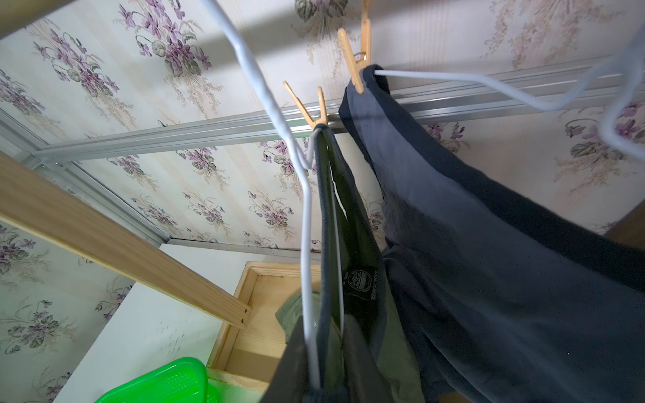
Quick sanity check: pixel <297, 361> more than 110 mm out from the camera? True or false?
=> False
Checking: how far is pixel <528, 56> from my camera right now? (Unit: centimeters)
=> 24 cm
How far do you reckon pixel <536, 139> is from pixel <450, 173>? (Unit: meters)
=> 0.23 m
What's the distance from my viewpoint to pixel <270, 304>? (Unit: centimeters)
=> 56 cm
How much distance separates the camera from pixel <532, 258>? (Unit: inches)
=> 5 in
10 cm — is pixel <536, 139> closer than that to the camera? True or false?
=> False
